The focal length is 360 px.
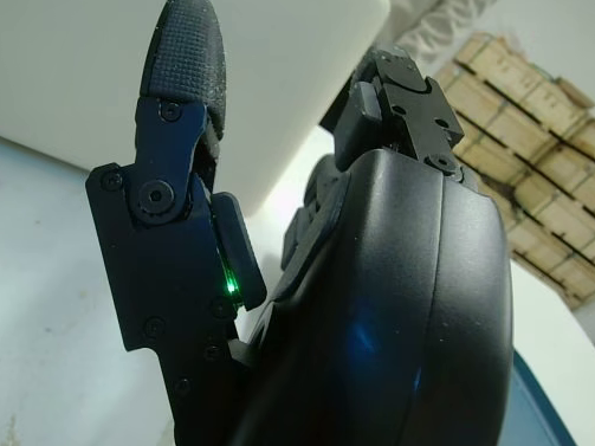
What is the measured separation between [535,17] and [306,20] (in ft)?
12.781

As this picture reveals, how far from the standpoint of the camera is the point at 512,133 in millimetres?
3474

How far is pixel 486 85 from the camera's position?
3417 millimetres

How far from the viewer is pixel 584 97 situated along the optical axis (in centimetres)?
320.6

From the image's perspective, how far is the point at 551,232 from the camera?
3357 millimetres

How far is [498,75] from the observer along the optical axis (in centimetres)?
337.7

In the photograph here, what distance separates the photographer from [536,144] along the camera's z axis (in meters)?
3.446

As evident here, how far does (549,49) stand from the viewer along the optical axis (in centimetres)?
319.2

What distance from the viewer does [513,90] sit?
3.372 m

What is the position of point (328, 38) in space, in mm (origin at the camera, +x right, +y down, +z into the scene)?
(14, -88, 175)

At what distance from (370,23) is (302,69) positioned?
1.46 inches

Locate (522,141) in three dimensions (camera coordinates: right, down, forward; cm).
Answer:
(202.2, -73.6, 347.8)

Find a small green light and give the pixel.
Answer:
(230,282)

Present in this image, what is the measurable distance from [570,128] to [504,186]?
67.6 centimetres

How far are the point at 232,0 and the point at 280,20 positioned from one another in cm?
2.4
